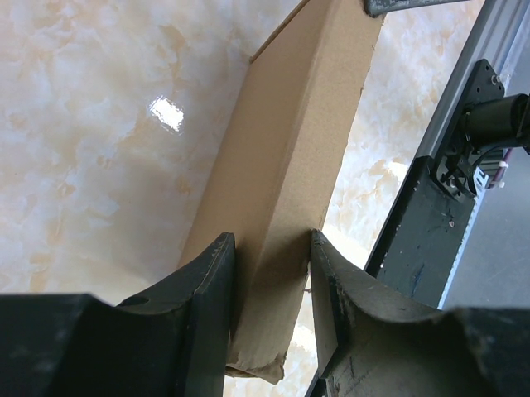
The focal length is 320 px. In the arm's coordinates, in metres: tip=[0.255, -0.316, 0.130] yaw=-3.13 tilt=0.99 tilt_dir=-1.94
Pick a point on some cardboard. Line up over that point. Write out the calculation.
Cardboard: at (269, 189)
Going straight down, the gripper lands at: (271, 240)
Gap right in the image ≈ -0.006 m
Gap up in the image ≈ 0.023 m
Image right, in the arm's axes = (cos(yaw), sin(yaw)) = (cos(-3.13), sin(-3.13)) = (-1.000, -0.012)
Image up, in the arm's axes = (-sin(yaw), cos(yaw)) = (0.012, -1.000)
Move = gap right × image right + gap up × image up = -0.006 × (-1.000, -0.012) + 0.023 × (0.012, -1.000) = (0.006, -0.023) m
New position = tip + move = (0.255, -0.316) + (0.006, -0.023) = (0.261, -0.339) m
Length of the move = √(0.006² + (-0.023)²) = 0.024 m
Lined up already (within 0.02 m)? 0.024 ≥ 0.02, so no
